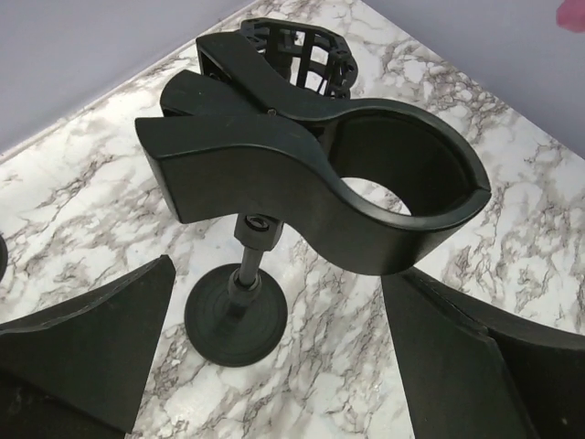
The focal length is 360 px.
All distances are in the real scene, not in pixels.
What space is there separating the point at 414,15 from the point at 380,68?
153 mm

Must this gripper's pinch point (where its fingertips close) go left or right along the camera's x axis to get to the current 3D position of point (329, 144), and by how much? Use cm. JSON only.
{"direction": "right", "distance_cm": 1.8}

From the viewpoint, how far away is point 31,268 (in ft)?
1.218

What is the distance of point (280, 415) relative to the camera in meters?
0.361

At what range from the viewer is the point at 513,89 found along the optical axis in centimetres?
62.8

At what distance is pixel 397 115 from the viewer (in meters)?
0.113

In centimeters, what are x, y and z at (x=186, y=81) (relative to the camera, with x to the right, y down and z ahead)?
(-3.4, -4.5, 11.2)

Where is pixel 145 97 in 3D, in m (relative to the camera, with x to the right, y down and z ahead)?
(-0.203, -0.172, 0.483)

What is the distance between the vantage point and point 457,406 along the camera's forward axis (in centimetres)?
8.3

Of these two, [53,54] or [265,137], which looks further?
[53,54]

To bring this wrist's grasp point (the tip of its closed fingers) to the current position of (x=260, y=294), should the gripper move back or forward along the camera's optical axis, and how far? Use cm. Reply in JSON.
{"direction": "forward", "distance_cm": 24.0}

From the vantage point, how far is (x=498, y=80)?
2.075ft

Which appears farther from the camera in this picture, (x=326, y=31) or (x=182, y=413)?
(x=182, y=413)

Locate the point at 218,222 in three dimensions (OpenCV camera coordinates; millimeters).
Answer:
(-93, -1, 431)

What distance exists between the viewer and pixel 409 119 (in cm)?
11.3

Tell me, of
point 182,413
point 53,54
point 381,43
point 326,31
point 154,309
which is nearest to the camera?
point 154,309

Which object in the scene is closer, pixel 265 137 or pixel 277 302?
pixel 265 137

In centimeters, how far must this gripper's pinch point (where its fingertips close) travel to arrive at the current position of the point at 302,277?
27.8

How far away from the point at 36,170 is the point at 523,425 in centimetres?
50.1

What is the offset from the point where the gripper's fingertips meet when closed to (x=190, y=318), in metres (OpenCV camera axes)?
(-0.102, 0.080, 0.222)

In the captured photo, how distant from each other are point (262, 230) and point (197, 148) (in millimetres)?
91

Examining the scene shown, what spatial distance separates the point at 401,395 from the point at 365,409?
4.6 centimetres

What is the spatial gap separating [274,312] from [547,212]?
1.467 ft

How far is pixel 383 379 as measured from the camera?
395 mm

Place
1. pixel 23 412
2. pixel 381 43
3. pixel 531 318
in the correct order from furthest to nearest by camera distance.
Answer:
pixel 381 43, pixel 531 318, pixel 23 412

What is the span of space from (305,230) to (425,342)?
49 millimetres

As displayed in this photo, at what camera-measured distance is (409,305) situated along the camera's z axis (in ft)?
0.379
